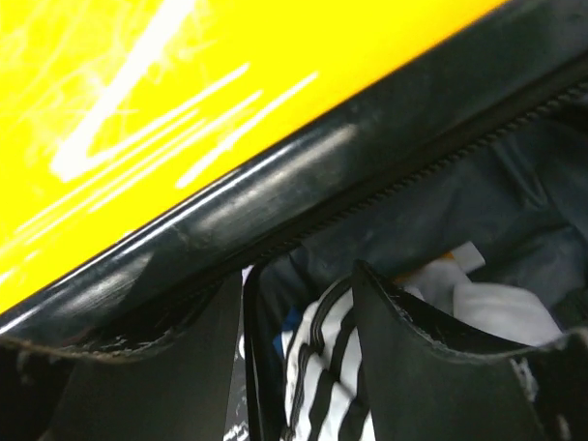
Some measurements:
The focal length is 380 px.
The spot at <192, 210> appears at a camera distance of 0.078 m.
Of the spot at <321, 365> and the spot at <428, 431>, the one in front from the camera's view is the spot at <428, 431>.
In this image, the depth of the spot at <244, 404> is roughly 0.492 m.
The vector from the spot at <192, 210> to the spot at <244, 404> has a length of 0.483 m.
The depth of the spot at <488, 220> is 0.437 m.
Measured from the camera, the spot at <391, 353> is 0.089 m away.
